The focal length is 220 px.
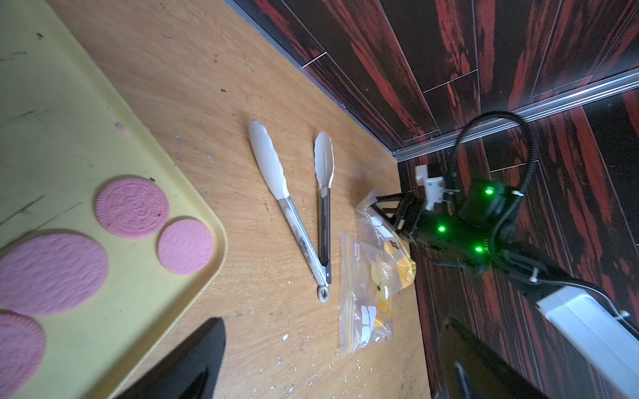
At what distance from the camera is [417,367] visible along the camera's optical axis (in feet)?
2.029

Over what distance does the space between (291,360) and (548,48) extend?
65.6cm

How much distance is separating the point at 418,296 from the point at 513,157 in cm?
48.1

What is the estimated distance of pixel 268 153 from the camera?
27.3 centimetres

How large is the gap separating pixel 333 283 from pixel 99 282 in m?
0.285

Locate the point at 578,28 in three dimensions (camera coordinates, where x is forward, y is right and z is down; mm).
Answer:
(381, 431, -279)

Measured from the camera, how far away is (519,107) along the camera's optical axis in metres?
0.601

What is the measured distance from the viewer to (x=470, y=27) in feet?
1.190

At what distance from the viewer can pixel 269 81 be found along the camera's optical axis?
336 millimetres

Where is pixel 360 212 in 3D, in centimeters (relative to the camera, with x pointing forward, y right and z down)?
(45.7, 7.1, 2.2)

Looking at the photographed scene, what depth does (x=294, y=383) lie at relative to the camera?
26.5cm

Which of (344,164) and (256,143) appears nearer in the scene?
(256,143)

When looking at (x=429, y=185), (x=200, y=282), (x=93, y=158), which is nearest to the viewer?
(x=93, y=158)

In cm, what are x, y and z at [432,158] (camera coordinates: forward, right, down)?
(75.8, 36.0, -13.8)

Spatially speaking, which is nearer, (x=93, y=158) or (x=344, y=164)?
(x=93, y=158)

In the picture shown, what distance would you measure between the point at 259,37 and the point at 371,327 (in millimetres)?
508

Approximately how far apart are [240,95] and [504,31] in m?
0.440

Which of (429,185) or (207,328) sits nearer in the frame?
(207,328)

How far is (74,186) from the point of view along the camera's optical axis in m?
0.147

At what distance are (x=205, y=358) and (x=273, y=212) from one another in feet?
0.705

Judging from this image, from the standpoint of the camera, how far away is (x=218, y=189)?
9.13 inches

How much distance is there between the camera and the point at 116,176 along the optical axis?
0.166 metres

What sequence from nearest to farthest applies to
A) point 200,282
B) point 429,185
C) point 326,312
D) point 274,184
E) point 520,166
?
1. point 200,282
2. point 274,184
3. point 326,312
4. point 429,185
5. point 520,166
